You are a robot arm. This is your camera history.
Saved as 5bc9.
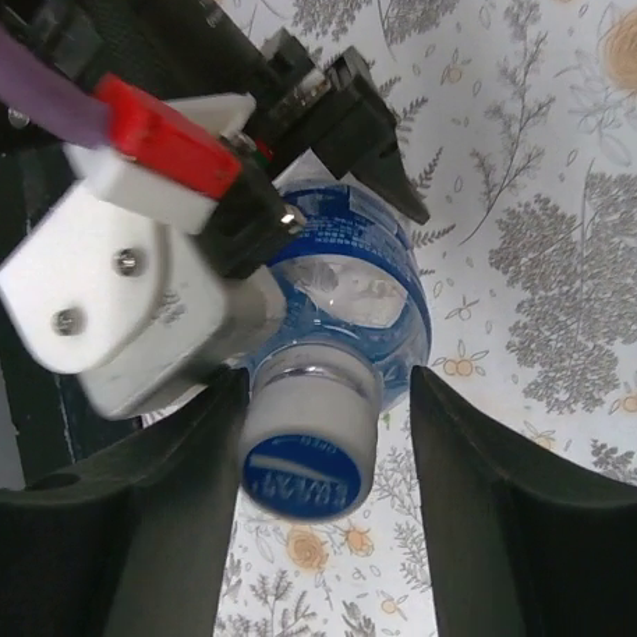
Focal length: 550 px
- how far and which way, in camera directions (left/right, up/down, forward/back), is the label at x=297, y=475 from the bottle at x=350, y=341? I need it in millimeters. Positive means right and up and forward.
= -12, -26, -33
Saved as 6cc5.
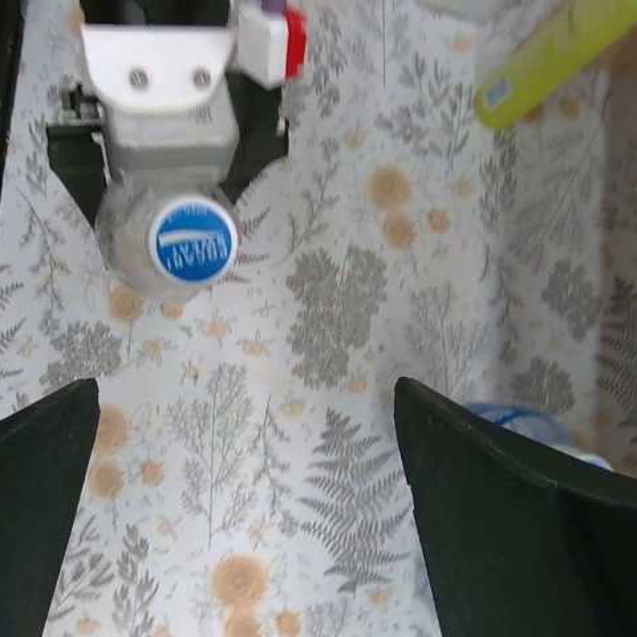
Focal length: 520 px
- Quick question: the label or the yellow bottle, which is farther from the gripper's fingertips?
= yellow bottle
